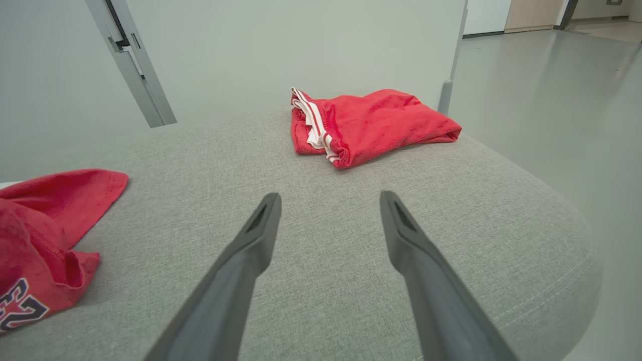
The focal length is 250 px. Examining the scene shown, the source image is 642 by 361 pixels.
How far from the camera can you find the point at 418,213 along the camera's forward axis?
0.777 ft

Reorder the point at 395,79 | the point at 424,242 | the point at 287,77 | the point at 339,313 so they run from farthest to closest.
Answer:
the point at 395,79 → the point at 287,77 → the point at 339,313 → the point at 424,242

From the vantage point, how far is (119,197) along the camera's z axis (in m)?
0.27

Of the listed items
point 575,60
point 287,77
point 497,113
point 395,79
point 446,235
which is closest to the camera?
point 446,235

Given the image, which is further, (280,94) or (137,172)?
(280,94)

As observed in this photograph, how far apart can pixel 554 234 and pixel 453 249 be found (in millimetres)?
107

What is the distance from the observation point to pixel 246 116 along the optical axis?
431 millimetres

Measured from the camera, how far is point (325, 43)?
735 millimetres

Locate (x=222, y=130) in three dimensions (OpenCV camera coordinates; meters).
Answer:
(-0.154, -0.076, 0.386)

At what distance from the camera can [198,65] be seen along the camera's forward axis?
66.6 centimetres

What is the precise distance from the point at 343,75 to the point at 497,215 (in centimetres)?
68.6

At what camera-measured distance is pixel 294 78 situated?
2.498ft

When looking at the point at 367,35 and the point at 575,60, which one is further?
the point at 575,60

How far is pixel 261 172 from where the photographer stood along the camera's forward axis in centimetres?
28.8

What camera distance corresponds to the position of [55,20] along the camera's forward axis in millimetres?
522

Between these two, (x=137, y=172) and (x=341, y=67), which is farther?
(x=341, y=67)

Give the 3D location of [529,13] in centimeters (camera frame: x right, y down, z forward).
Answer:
(281.4, -224.0, 317.6)

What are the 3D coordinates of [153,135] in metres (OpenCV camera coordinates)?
(-0.273, -0.073, 0.399)

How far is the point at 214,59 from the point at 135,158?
45.3 cm

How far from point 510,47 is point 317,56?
3498 mm

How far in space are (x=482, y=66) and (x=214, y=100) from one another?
2.87 metres

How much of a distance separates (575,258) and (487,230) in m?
0.08

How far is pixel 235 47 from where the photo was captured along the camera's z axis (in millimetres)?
670
